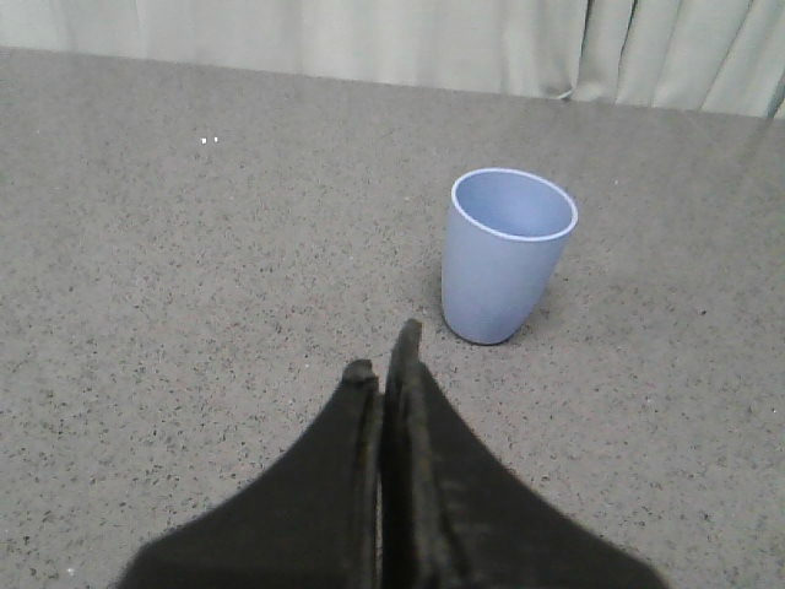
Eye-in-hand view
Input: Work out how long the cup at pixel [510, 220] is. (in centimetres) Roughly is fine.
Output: Around 12cm
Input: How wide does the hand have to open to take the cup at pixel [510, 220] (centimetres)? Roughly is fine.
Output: Around 7cm
